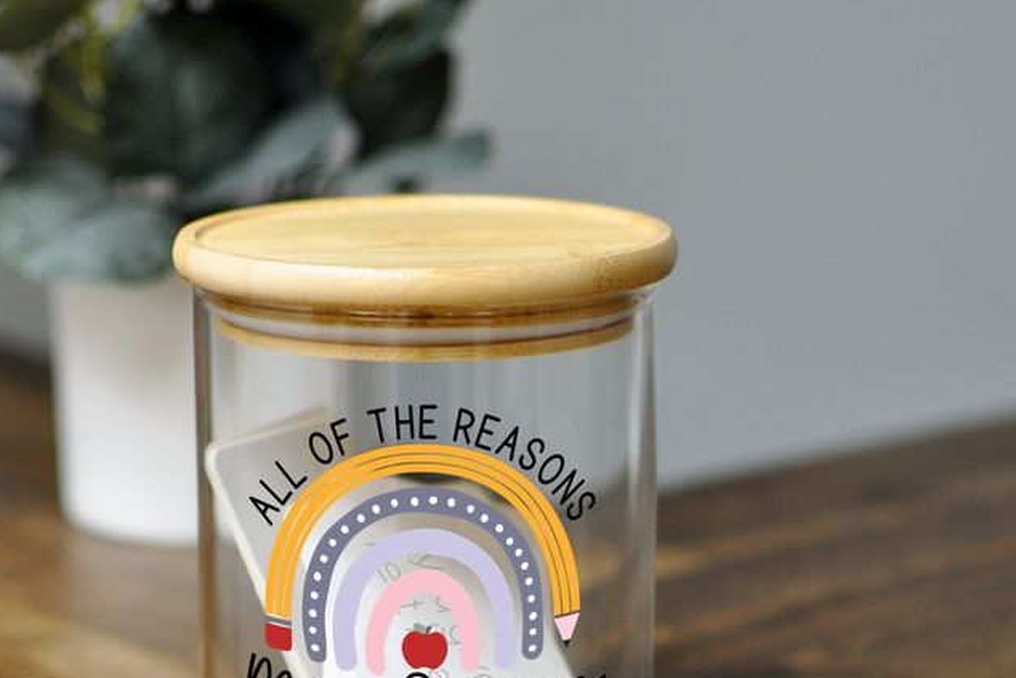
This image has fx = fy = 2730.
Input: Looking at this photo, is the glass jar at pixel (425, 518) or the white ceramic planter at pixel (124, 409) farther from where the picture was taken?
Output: the white ceramic planter
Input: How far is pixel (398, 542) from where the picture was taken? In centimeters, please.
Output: 51.7 centimetres
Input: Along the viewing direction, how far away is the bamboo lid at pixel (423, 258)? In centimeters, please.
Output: 51.1 centimetres
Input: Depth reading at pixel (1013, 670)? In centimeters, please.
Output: 66.0 centimetres
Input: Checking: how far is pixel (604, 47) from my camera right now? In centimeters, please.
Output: 103.9 centimetres
